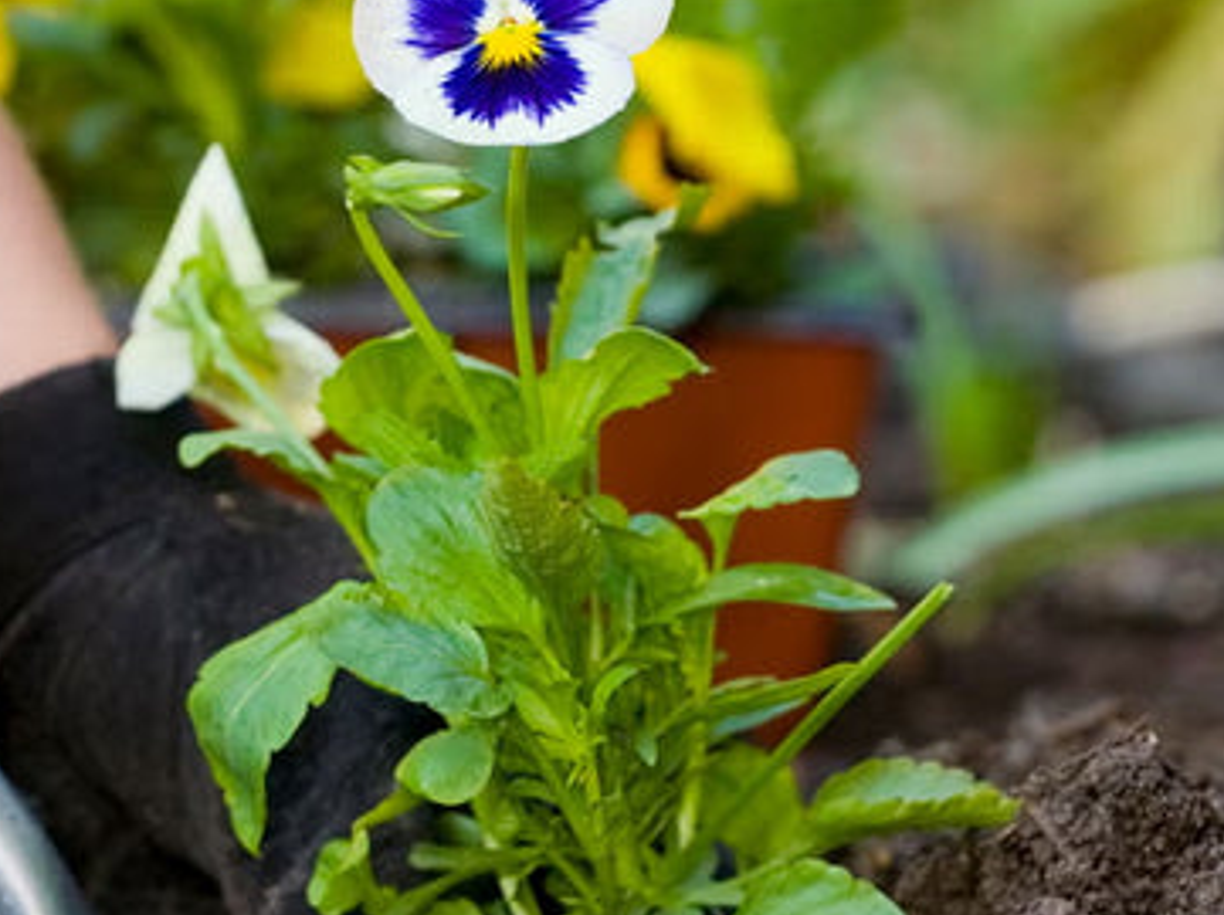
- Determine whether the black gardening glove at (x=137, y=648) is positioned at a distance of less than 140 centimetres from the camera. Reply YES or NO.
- YES.
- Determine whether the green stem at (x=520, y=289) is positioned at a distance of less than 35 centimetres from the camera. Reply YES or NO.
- NO.
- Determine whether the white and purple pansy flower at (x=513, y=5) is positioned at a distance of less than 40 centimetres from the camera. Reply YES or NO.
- NO.
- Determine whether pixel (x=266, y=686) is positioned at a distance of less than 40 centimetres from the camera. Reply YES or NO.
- NO.
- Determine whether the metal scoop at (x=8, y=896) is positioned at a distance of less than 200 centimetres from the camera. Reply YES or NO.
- YES.
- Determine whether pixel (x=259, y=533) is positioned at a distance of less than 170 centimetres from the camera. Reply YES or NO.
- YES.
